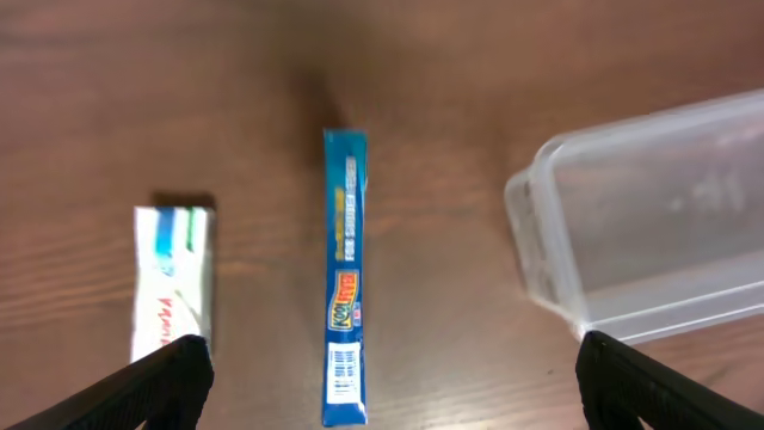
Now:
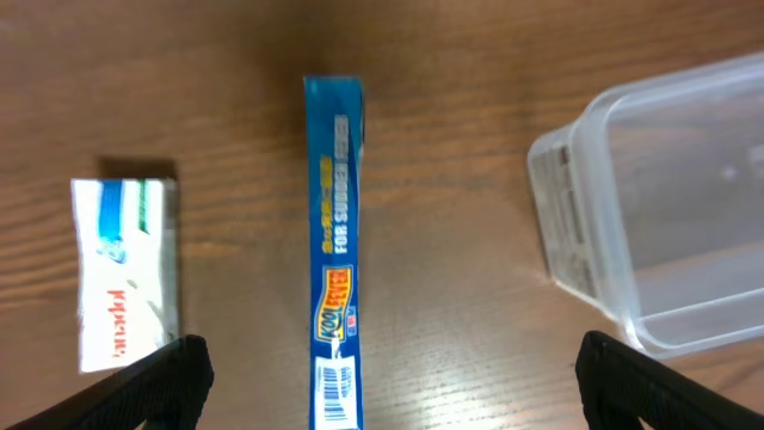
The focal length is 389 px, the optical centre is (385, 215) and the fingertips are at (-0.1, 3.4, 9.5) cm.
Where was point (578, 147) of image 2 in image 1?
[534, 182]
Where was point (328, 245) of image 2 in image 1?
[340, 254]
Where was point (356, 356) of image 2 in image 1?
[360, 342]
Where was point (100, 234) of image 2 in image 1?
[156, 252]
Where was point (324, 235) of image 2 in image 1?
[337, 247]
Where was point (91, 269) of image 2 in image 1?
[146, 280]
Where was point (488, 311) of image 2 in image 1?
[475, 322]
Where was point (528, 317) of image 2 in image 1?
[510, 327]
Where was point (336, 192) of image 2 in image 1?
[346, 214]
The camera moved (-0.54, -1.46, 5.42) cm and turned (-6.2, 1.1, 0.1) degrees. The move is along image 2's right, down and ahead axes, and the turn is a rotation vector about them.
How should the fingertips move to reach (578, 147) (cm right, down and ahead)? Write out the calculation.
Match in image 1: (534, 182)
Lens distortion: small
With the camera's turn undone = (534, 182) rotated by (6.2, -1.1, -0.1) degrees = (528, 139)
Parallax in x = 528 - 578 = -50 px
Pixels from centre = 528 - 385 = 143 px
Depth = (focal length * move right - pixels from centre * move ahead) / parallax = (389 * (-0.54) - 143 * 5.42) / (-50) = (-210.06 - 775.06) / (-50) = -985.12 / (-50) = 19.7 cm
Right of the camera = (x - centre x) * depth / focal length = (578 - 385) * 19.7 / 389 = 9.8 cm
Down from the camera = (y - centre y) * depth / focal length = (147 - 215) * 19.7 / 389 = -3.4 cm
From the fingertips = (right, down, depth) - fingertips = (9.8, -3.4, 19.7) - (-0.1, 3.4, 9.5) = (9.9, -6.8, 10.2) cm
Between the fingers? no
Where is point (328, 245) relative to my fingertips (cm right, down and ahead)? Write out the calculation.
Match in image 1: (340, 254)
Lens distortion: small
With the camera's turn undone = (340, 254) rotated by (6.2, -1.1, -0.1) degrees = (333, 212)
Parallax in y = 212 - 245 = -33 px
Pixels from centre = 212 - 215 = -3 px
Depth = (focal length * move down - pixels from centre * move ahead) / parallax = (389 * (-1.46) - (-3) * 5.42) / (-33) = (-567.94 - (-16.26)) / (-33) = -551.68 / (-33) = 16.7 cm
Right of the camera = (x - centre x) * depth / focal length = (328 - 385) * 16.7 / 389 = -2.4 cm
Down from the camera = (y - centre y) * depth / focal length = (245 - 215) * 16.7 / 389 = 1.3 cm
From the fingertips = (right, down, depth) - fingertips = (-2.4, 1.3, 16.7) - (-0.1, 3.4, 9.5) = (-2.3, -2.1, 7.2) cm
Between the fingers? no
